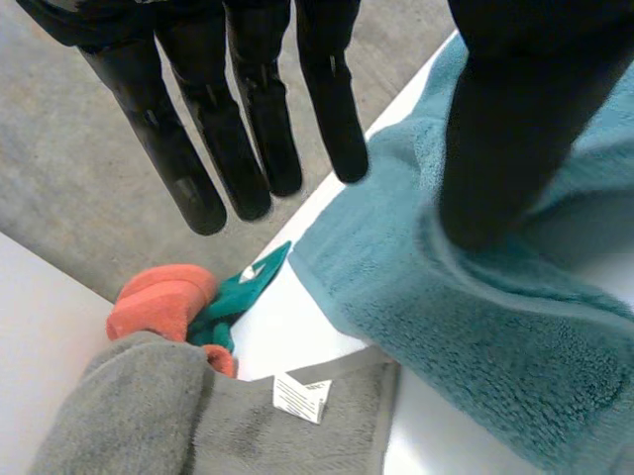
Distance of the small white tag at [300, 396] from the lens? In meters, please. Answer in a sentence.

From the viewpoint of this photo, the small white tag at [300, 396] is 0.241 meters away.

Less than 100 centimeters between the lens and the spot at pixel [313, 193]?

Yes.

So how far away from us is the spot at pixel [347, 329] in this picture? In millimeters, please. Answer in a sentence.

The spot at pixel [347, 329] appears at a camera distance of 277 millimeters.

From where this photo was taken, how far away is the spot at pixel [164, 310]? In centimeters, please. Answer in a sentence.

The depth of the spot at pixel [164, 310] is 41.8 centimeters.

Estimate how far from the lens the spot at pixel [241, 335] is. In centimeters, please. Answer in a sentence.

From where the picture was taken, the spot at pixel [241, 335] is about 44.5 centimeters away.

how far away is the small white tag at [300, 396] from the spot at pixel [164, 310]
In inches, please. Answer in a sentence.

A string stretched from the spot at pixel [164, 310] to the small white tag at [300, 396] would measure 9.3 inches.

